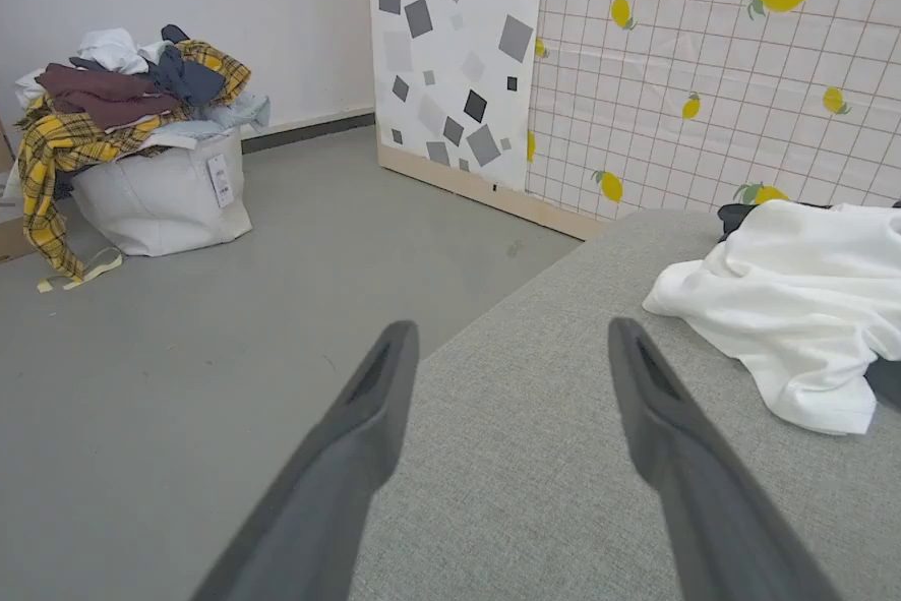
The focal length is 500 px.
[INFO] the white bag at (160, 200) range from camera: 104.4 centimeters
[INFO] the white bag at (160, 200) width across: 22.4 centimeters
